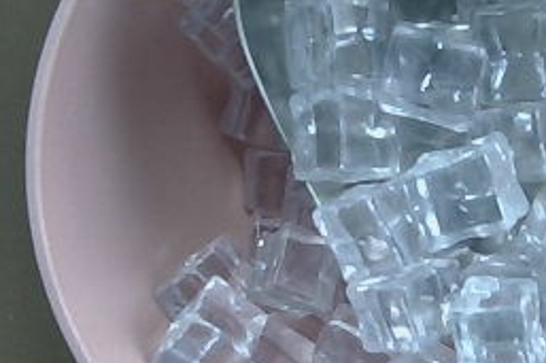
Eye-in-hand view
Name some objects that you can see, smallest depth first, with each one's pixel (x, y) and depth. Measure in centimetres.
clear ice cube: [470, 192]; 24.8 cm
clear ice cube: [434, 75]; 25.2 cm
clear ice cube: [336, 134]; 25.4 cm
clear ice cube: [398, 310]; 25.7 cm
clear ice cube: [292, 268]; 28.8 cm
clear ice cube: [219, 257]; 29.6 cm

